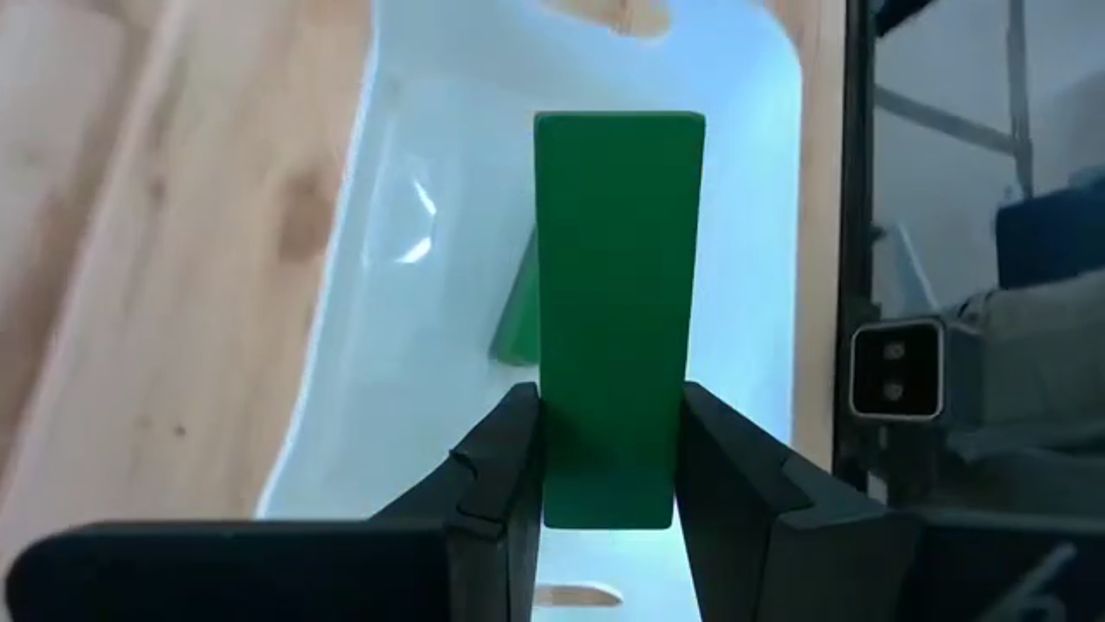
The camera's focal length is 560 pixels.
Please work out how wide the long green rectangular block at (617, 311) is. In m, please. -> 0.023 metres
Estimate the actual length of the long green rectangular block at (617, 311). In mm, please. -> 70 millimetres
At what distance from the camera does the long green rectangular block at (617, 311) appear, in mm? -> 89 millimetres
